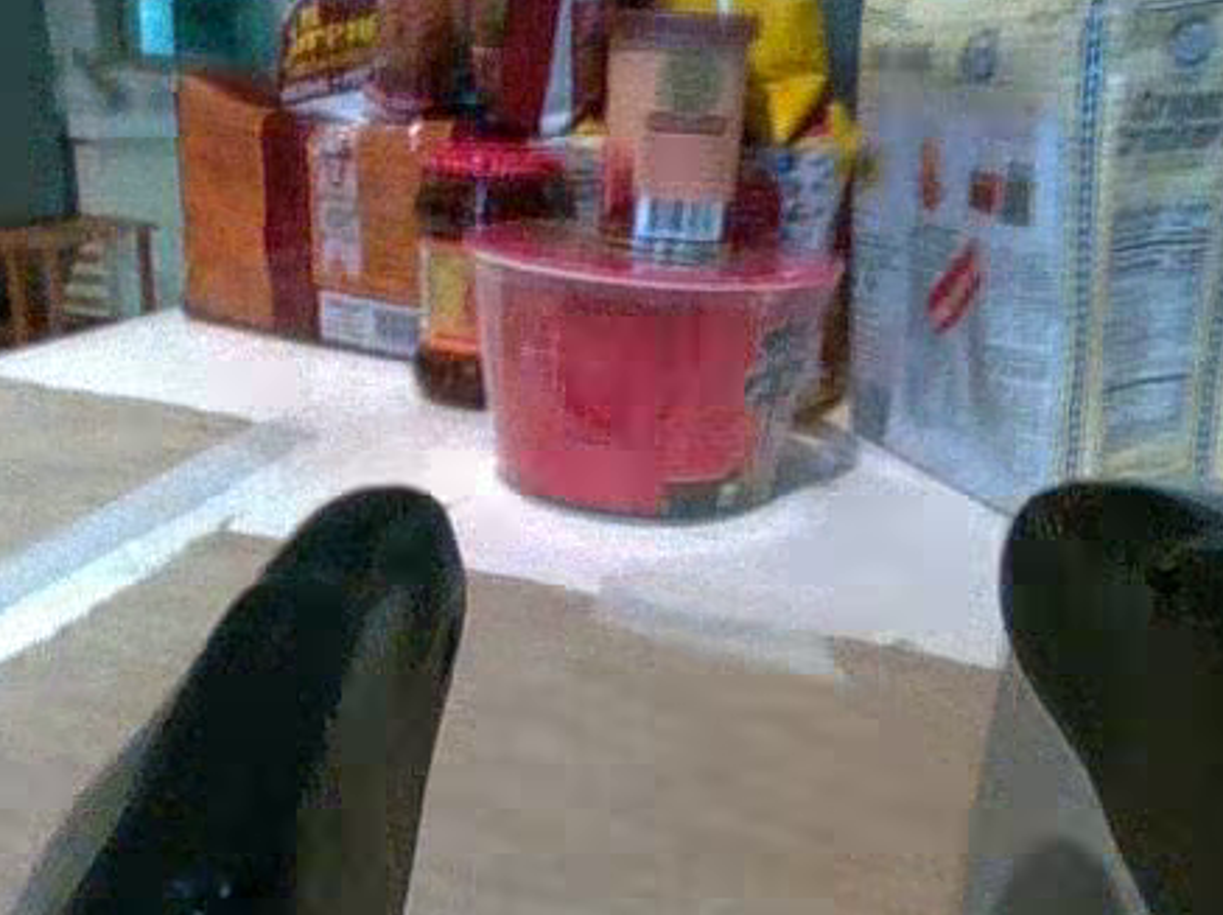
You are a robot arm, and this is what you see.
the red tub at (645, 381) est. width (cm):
10.9
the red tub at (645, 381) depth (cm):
35.7
